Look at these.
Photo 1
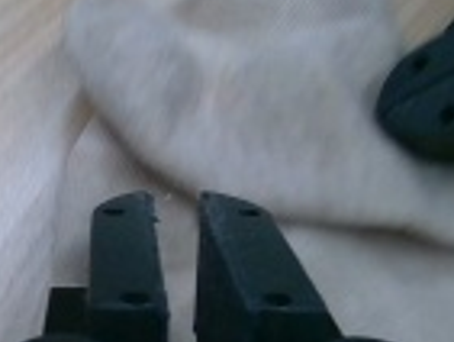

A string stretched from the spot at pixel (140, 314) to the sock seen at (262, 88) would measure 2.3 inches.
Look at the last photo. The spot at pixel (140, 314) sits 2.8 inches from the camera.
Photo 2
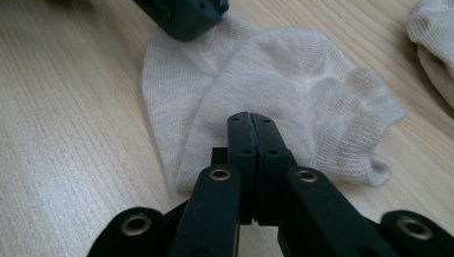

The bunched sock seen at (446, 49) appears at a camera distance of 4.8 inches.
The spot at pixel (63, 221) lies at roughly 3.8 inches from the camera.
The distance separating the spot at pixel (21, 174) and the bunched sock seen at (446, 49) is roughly 7.8 inches.
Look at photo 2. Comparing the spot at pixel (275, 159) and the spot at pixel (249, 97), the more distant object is the spot at pixel (249, 97).
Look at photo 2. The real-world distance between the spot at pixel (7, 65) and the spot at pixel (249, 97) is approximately 4.7 inches.
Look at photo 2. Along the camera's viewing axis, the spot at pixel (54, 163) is 4.2 inches out.
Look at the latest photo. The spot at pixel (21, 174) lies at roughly 4.0 inches from the camera.
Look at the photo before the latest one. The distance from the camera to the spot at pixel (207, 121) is 4.6 inches.
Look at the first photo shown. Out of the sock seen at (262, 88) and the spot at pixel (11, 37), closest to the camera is the sock seen at (262, 88).
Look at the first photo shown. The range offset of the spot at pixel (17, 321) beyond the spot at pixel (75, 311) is 1.4 inches.
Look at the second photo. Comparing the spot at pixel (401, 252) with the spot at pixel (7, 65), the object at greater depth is the spot at pixel (7, 65).
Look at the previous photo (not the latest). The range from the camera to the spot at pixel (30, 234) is 5.0 inches.
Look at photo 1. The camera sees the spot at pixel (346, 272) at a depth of 4.2 inches.
